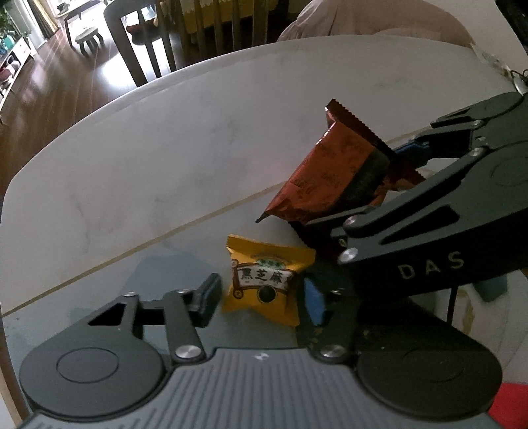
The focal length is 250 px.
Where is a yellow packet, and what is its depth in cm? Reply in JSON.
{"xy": [264, 270], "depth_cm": 14.2}
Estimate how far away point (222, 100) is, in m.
0.21
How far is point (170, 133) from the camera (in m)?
0.20
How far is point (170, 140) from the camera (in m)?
0.20
